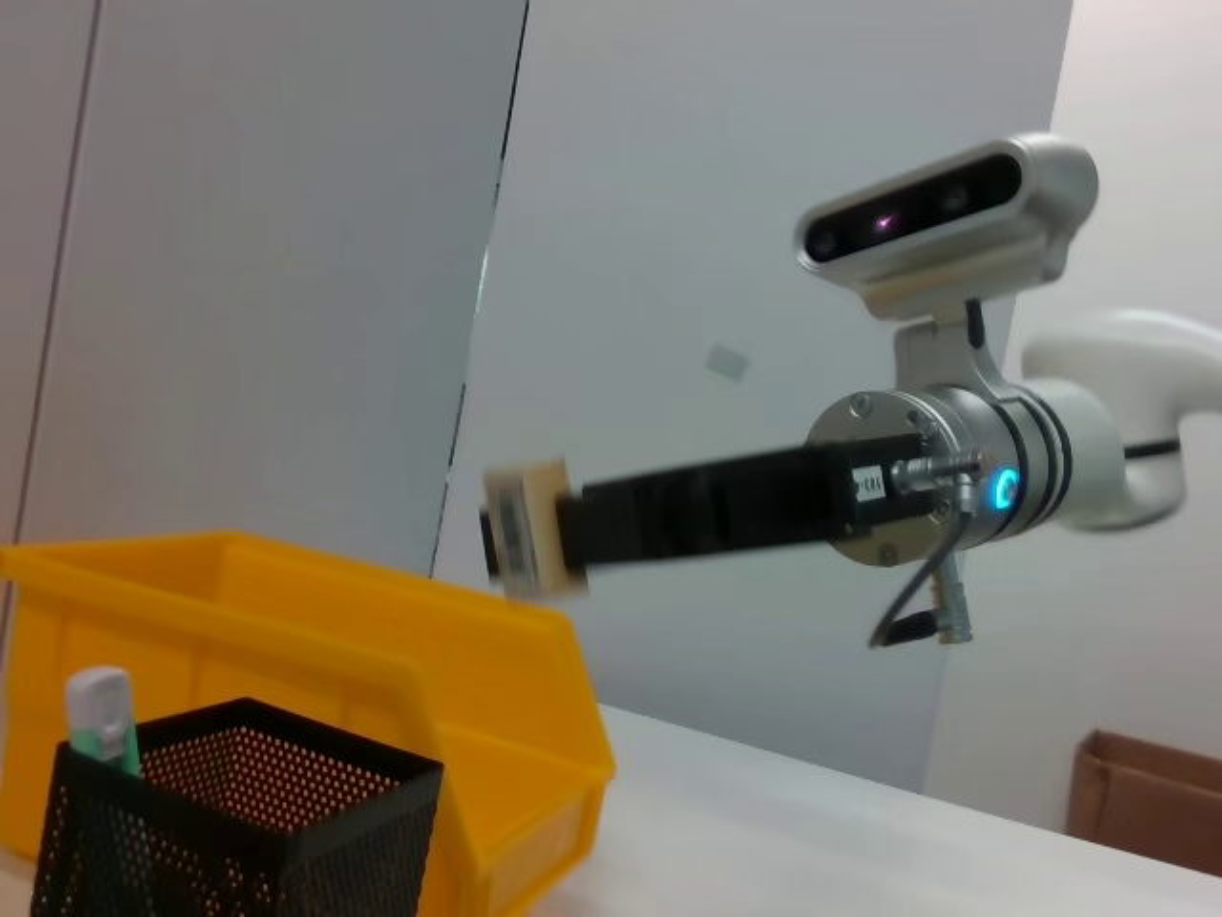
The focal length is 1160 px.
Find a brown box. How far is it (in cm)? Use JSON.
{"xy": [1142, 797], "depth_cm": 291.5}
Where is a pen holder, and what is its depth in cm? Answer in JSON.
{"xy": [308, 801], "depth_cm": 34.1}
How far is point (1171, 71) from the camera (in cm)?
257.0
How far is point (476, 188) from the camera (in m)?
0.87
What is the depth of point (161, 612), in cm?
41.8
